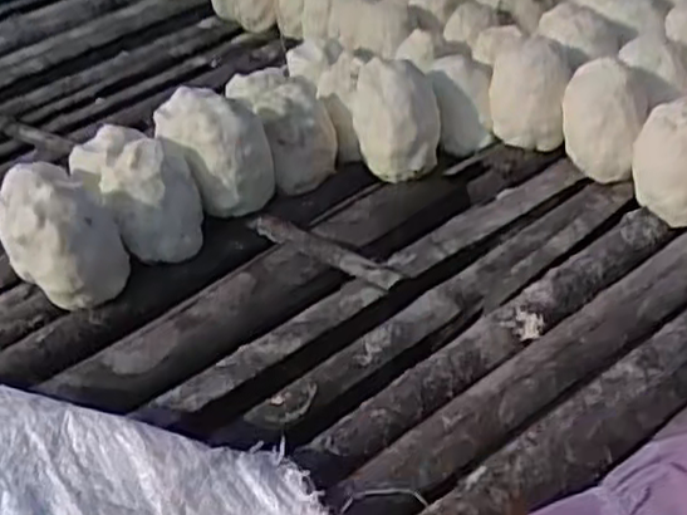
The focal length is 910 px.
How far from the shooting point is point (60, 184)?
738 mm

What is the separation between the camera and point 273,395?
0.662m

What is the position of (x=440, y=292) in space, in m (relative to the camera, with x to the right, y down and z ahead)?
(0.077, 0.028, 0.723)

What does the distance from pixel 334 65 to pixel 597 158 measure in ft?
0.901

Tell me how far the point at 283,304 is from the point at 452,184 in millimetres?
198

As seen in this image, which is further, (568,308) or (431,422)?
(568,308)

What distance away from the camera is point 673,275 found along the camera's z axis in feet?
2.243

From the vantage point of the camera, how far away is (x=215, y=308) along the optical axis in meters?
0.740

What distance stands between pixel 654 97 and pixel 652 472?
488mm

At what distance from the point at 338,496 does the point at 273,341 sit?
16.0 centimetres

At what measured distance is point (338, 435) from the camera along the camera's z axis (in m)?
0.627

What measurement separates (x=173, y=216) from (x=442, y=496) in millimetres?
353

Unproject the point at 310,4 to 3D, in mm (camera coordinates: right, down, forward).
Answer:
(-40, -307, 1100)

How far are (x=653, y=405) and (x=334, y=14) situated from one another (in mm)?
530

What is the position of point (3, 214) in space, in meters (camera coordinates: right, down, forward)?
(-0.291, -0.037, 0.778)

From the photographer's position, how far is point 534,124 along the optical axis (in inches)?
31.74

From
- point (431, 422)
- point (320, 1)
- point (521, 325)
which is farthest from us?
point (320, 1)

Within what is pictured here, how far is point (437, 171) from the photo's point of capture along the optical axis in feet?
2.748

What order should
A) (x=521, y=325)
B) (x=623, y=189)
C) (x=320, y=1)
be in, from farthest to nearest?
1. (x=320, y=1)
2. (x=623, y=189)
3. (x=521, y=325)

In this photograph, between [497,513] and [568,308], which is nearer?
[497,513]

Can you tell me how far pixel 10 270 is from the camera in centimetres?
83.3

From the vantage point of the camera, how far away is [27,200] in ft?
2.361

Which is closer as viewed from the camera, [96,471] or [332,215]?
[96,471]
